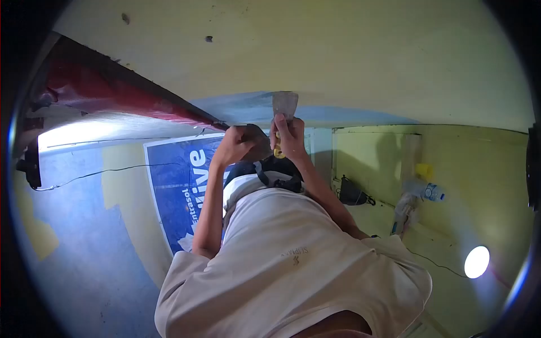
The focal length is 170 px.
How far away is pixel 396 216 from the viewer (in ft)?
2.993

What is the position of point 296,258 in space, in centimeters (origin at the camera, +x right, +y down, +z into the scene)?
(2.6, 12.0, 20.4)

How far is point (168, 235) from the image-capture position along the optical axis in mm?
2139

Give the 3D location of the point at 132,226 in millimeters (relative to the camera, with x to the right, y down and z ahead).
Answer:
(-1546, 627, 1287)

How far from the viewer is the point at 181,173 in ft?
6.383

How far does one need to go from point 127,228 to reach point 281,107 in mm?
2040

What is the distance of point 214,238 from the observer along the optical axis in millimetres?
393

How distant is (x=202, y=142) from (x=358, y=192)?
179.9 cm

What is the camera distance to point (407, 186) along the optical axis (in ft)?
2.809

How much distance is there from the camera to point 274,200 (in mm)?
375

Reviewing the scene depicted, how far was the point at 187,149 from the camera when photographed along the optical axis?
1912 mm

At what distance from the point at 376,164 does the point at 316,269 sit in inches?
52.93

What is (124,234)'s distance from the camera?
1.260m

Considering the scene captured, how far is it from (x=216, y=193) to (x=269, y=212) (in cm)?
15.0

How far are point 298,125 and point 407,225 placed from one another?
1156 millimetres

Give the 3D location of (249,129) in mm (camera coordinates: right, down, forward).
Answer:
(-69, -95, 427)

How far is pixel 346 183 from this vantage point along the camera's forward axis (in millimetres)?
1832
